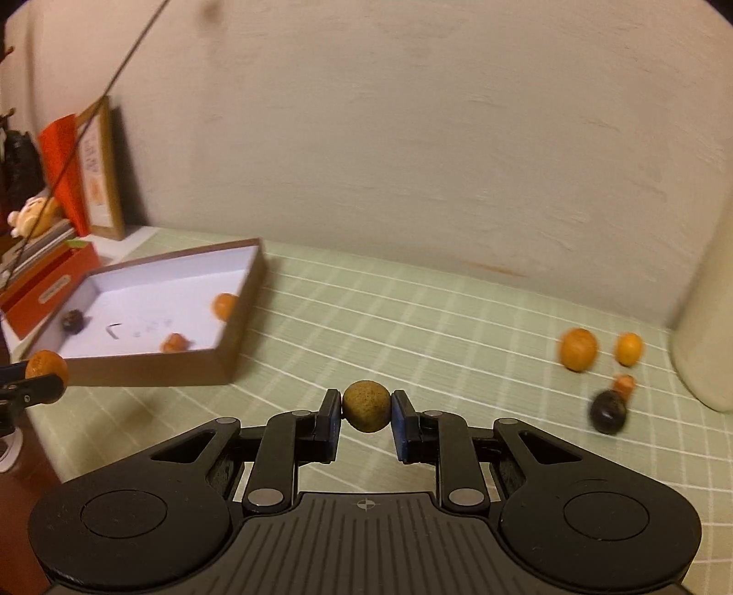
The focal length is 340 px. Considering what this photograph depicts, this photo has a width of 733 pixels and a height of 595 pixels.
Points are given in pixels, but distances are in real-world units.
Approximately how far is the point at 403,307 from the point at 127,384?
0.30 meters

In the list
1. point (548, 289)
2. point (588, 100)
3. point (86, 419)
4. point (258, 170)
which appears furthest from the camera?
point (258, 170)

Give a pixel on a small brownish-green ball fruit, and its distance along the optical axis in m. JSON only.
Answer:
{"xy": [366, 407], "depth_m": 0.121}

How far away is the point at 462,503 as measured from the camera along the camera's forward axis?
56 millimetres

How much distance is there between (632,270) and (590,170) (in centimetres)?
12.7

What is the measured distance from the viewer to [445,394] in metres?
0.27

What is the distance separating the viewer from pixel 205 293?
1.321ft

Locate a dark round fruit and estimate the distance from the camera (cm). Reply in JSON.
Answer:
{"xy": [608, 410], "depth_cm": 21.1}

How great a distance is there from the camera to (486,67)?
0.844ft

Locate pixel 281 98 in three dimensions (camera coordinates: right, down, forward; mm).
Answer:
(-111, -286, 369)

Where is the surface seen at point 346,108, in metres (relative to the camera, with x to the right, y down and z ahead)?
(-0.025, -0.247, 0.349)

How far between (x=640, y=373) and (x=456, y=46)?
37.3cm

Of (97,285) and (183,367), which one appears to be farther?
(97,285)

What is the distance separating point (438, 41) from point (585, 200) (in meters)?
0.23

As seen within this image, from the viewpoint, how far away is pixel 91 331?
36.0 centimetres

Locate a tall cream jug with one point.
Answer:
[707,330]

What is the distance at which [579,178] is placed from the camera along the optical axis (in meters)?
0.28

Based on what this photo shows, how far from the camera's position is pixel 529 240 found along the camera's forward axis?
1.156 feet

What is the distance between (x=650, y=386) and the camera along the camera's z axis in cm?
24.0

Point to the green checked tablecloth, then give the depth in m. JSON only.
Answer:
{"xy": [412, 320], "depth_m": 0.340}

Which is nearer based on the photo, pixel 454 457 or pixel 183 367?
pixel 454 457
